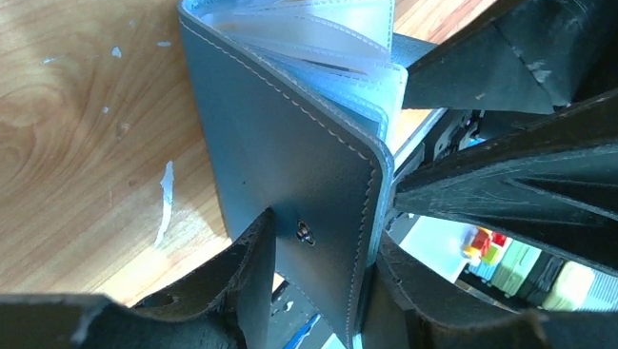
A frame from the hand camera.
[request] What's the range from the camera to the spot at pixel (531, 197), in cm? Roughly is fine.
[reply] Approximately 12 cm.
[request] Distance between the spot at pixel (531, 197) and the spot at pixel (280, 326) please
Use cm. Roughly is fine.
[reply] Approximately 19 cm.
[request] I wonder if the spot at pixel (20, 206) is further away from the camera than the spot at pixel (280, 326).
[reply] No.
